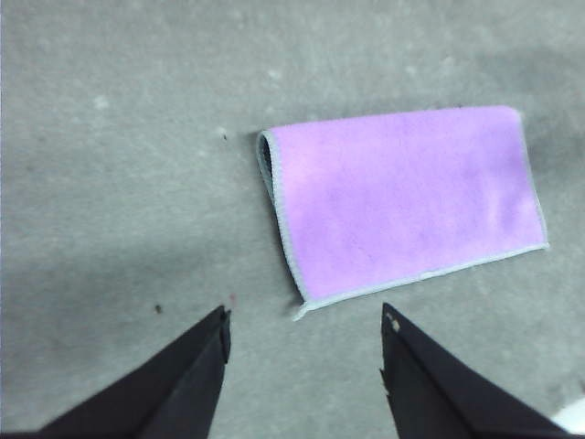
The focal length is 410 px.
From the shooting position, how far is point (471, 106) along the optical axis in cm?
38.6

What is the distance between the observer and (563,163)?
40.4cm

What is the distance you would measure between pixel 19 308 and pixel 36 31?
0.18m

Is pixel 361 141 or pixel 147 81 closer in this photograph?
pixel 147 81

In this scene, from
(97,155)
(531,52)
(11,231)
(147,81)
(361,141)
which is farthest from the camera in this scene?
(531,52)

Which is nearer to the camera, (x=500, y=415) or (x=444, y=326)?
(x=500, y=415)

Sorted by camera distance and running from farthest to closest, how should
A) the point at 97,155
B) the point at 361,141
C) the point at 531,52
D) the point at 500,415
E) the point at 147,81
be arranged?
the point at 531,52 > the point at 361,141 > the point at 147,81 > the point at 97,155 > the point at 500,415

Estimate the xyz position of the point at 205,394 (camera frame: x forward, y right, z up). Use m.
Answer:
(0.100, -0.024, -0.042)

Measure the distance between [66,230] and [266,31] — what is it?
0.21 meters

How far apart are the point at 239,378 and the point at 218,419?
0.02 m

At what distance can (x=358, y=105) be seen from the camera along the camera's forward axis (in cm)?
34.3

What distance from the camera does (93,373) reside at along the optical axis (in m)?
0.23

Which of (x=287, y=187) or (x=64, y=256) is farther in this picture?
(x=287, y=187)

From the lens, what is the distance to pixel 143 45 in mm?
297

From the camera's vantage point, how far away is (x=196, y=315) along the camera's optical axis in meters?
0.25

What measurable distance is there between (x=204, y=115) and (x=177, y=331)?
5.84 inches

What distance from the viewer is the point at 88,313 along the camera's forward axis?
23.6 centimetres

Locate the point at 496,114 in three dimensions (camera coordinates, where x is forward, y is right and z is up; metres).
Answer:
(0.378, 0.174, 0.094)

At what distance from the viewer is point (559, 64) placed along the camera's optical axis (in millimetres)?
448

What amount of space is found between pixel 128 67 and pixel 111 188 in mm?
90

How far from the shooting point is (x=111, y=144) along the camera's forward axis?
0.27 meters

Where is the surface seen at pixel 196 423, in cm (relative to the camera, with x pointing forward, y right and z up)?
(9.5, -2.5, -4.7)

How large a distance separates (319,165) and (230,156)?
2.49 inches
